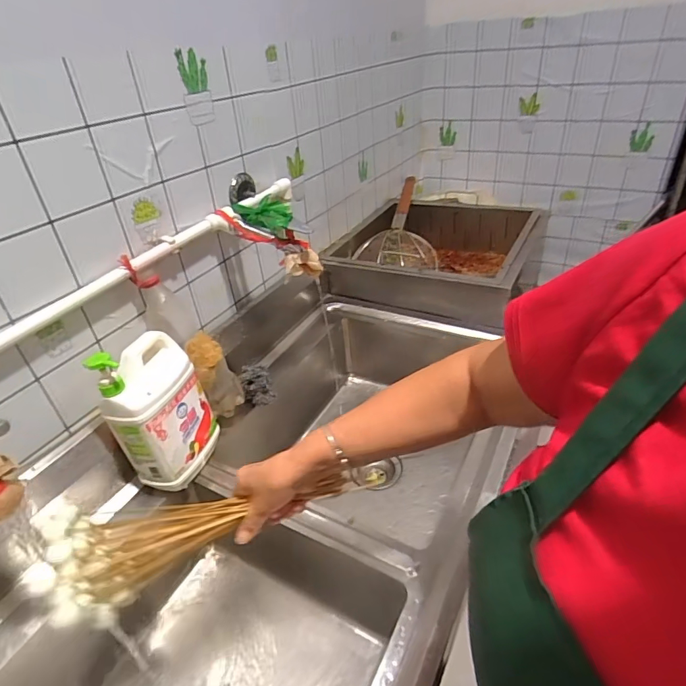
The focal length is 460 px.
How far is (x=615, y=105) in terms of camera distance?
1378 millimetres

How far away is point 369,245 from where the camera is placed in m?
1.288

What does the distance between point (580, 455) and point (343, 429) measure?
0.919 ft

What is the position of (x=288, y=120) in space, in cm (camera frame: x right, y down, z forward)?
(-12.0, -48.4, 99.1)

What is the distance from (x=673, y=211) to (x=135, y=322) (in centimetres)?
157.3

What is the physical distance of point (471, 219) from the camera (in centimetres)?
144.2

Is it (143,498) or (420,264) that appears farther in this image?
(420,264)

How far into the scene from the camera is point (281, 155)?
1003 millimetres

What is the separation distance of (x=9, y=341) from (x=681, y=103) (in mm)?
1722

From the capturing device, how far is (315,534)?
66.5 centimetres

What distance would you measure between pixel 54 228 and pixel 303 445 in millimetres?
457

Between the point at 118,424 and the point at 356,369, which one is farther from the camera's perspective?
the point at 356,369

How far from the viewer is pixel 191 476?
74.3 centimetres

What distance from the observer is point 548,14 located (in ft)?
4.307

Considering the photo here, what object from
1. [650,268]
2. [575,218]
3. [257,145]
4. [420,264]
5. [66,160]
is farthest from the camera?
[575,218]

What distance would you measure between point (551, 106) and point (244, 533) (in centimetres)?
156.1

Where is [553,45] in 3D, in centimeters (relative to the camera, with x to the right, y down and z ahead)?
(62.7, -88.9, 135.8)

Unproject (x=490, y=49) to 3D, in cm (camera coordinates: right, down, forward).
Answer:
(47.0, -93.9, 145.4)

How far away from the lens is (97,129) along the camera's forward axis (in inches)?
24.81

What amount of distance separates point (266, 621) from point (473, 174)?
1.564m

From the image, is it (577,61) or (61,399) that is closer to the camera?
(61,399)

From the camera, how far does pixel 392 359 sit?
1.150m

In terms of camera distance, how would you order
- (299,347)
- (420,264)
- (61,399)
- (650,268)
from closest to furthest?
(650,268) < (61,399) < (299,347) < (420,264)
